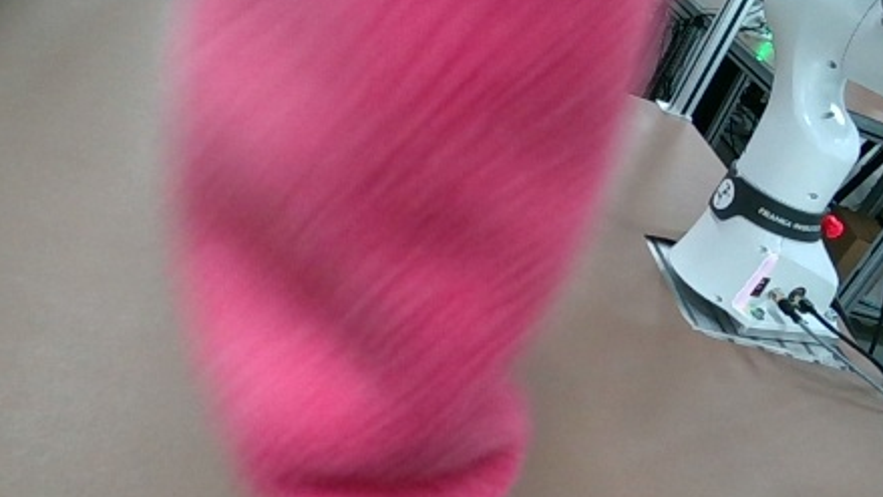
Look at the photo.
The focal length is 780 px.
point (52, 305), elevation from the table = 0 millimetres.
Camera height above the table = 415 millimetres.
